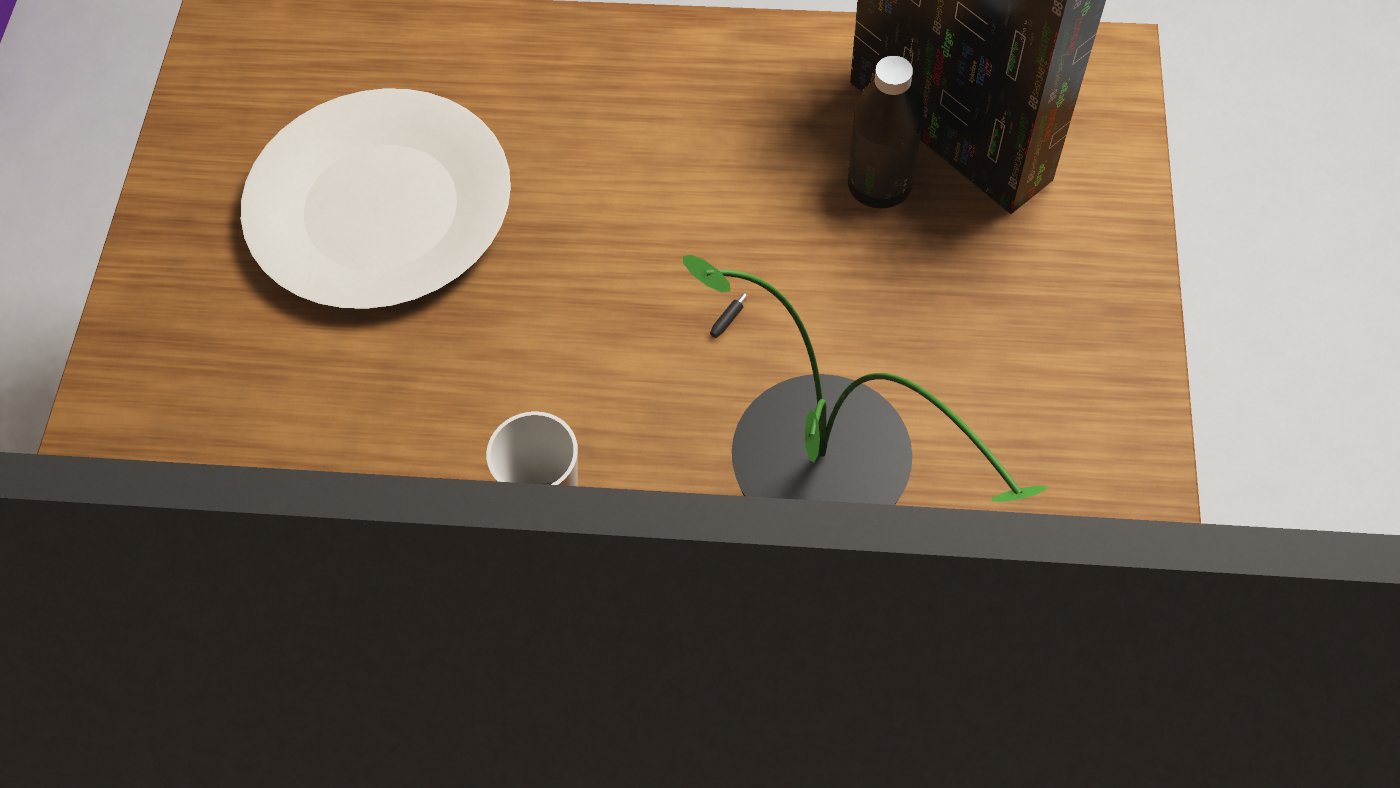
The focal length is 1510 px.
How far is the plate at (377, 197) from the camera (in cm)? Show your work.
True span ≈ 23.8 cm
Edge pixels: (244, 234), (506, 162)
Span in the image = √((506 − 244)² + (234 − 162)²) = 272 px
Distance = focal length × true span ÷ span in the image = 1510 × 23.8 ÷ 272 = 132.1 cm
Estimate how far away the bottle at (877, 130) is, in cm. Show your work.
True span ≈ 5.7 cm
Edge pixels: (852, 128), (919, 135)
Span in the image = √((919 − 852)² + (135 − 128)²) = 67 px
Distance = focal length × true span ÷ span in the image = 1510 × 5.7 ÷ 67 = 128.5 cm
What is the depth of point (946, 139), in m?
1.349
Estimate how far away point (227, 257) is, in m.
1.345
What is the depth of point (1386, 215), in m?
2.092
